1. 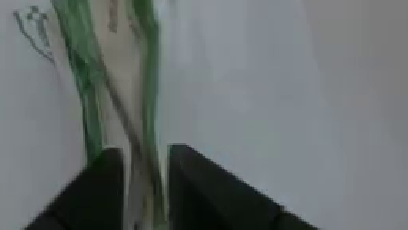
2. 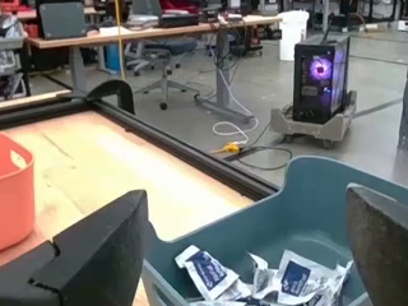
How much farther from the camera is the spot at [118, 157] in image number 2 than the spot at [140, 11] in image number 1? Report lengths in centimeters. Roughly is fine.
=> 45 cm
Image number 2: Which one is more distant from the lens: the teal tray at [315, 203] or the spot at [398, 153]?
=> the spot at [398, 153]
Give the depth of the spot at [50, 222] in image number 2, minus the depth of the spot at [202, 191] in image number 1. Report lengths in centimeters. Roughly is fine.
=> 35 cm
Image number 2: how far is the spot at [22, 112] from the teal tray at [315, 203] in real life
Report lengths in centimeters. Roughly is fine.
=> approx. 58 cm
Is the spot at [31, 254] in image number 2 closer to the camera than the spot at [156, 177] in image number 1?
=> yes
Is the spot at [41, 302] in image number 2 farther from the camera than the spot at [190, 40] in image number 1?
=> no
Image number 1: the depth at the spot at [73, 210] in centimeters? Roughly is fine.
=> approx. 7 cm
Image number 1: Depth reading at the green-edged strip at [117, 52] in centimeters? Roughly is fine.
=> approx. 14 cm
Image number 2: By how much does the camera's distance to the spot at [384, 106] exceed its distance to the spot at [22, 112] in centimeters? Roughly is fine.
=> approx. 277 cm
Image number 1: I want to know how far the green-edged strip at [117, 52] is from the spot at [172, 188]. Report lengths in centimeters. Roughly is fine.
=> approx. 5 cm
